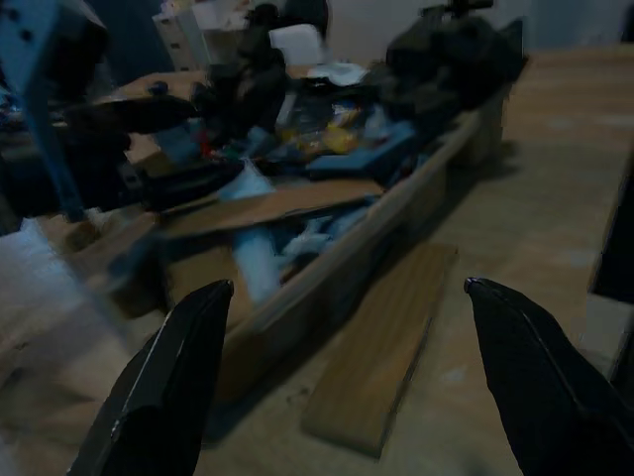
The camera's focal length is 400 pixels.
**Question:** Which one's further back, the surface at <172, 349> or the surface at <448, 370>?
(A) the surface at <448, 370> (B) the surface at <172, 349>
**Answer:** (A)

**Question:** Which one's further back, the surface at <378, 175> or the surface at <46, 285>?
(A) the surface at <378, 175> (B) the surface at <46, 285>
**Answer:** (B)

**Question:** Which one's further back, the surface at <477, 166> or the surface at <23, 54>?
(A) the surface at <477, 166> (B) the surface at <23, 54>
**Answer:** (A)

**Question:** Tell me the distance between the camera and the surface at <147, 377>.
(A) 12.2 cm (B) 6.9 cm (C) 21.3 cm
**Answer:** (B)

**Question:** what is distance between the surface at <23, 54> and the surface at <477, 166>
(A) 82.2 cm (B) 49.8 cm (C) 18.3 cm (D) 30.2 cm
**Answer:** (D)

